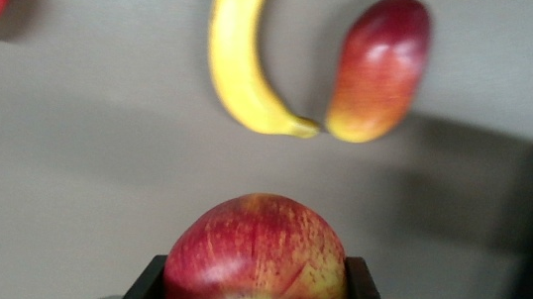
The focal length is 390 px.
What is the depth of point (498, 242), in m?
0.377
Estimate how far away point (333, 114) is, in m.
0.311
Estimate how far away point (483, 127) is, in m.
0.350
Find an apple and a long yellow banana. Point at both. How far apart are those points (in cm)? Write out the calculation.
Apple: at (254, 278), depth ≈ 12.6 cm
Long yellow banana: at (245, 91), depth ≈ 30.5 cm
Difference across the image ≈ 8.6 cm
Depth difference = 30.5 - 12.6 = 17.9 cm
Total distance = sqrt(difference across the image^2 + depth difference^2) = sqrt(8.6^2 + 17.9^2) = 19.9 cm
